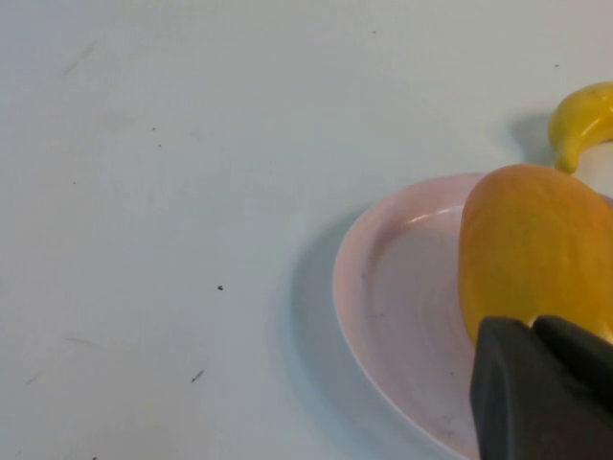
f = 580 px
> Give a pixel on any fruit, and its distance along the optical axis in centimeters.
(536, 249), 22.0 cm
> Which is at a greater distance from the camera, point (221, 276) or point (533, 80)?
point (533, 80)
